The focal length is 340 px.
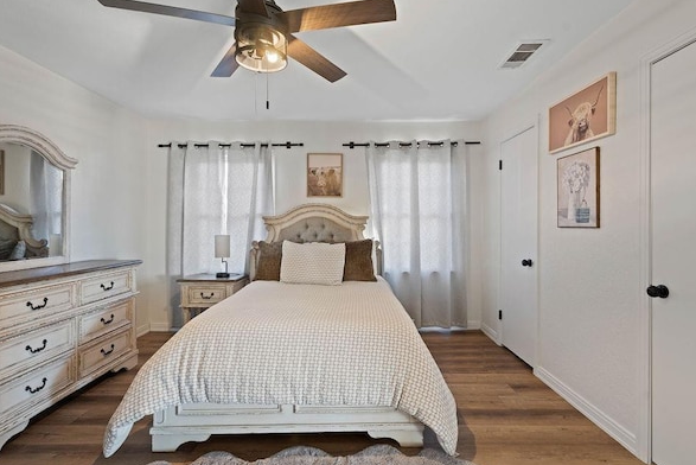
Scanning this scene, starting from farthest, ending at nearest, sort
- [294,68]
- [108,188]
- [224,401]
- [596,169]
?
[108,188] > [294,68] > [596,169] > [224,401]

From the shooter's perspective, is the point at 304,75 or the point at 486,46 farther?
the point at 304,75

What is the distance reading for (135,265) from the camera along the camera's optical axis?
9.91 ft

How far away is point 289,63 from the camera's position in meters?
2.65

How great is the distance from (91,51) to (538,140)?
3518 millimetres

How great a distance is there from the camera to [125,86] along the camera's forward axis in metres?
3.13

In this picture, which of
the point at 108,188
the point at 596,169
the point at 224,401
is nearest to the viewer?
the point at 224,401

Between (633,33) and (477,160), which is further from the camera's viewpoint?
(477,160)

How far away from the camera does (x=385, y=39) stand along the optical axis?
2319mm

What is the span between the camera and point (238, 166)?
160 inches

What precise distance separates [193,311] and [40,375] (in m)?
1.86

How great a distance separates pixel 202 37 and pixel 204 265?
2504 millimetres

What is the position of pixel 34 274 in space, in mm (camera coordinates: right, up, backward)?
(-2022, -274, -2241)

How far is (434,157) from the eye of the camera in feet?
13.3

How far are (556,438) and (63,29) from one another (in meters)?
3.99

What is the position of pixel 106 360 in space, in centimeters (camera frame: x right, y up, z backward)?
(-190, -100, -270)

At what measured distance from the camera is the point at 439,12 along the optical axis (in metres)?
2.03

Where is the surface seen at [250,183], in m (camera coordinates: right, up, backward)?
(-1.14, 0.57, -4.05)

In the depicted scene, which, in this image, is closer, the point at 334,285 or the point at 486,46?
the point at 486,46

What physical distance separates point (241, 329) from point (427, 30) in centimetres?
215

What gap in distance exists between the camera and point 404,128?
4140mm

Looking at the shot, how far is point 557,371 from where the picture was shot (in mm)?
2575

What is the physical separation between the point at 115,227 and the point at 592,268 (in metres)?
4.30
